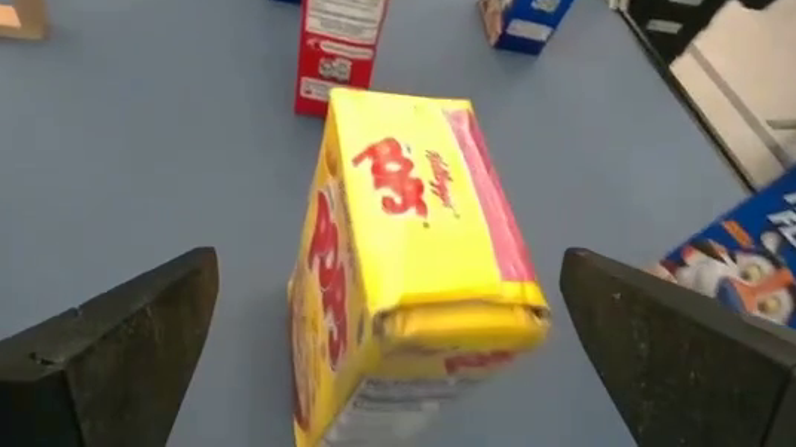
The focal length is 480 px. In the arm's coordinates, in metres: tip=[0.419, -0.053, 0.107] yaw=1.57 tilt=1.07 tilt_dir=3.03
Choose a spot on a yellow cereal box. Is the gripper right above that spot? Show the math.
Yellow cereal box: at (419, 306)
Spot straight below the gripper: (392, 268)
Offset right in the picture ~ 0.002 m
Offset up in the picture ~ -0.014 m
Picture right, in the arm's axes = (cos(yaw), sin(yaw)) = (cos(1.57), sin(1.57)) = (0.001, 1.000)
Picture up, in the arm's axes = (-sin(yaw), cos(yaw)) = (-1.000, 0.001)
Move = offset right * picture right + offset up * picture up = 0.002 * (0.001, 1.000) + (-0.014) * (-1.000, 0.001) = (0.014, 0.002) m
New position = tip + move = (0.419, -0.053) + (0.014, 0.002) = (0.433, -0.051) m
Distance to move = sqrt(0.014**2 + 0.002**2) = 0.014 m
Lined up (within 0.02 m)? 0.014 < 0.02, so yes
